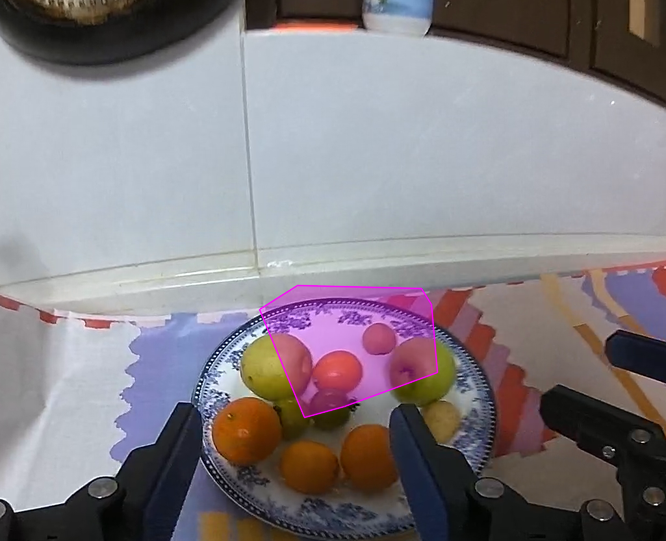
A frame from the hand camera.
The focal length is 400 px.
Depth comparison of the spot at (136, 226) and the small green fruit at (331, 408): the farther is the spot at (136, 226).
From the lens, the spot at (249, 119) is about 11.0 inches away.
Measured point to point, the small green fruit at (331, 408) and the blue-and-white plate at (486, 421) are 4.3 inches apart.
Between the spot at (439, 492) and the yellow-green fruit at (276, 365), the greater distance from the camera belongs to the yellow-green fruit at (276, 365).
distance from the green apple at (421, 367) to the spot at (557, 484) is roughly 5.2 inches
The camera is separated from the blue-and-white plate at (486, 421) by 9.7 inches.
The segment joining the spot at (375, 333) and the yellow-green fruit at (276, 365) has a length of 3.6 inches.
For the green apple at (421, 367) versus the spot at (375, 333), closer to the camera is the green apple at (421, 367).
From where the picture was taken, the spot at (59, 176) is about 10.2 inches away.
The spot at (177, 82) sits 9.9 inches from the camera.
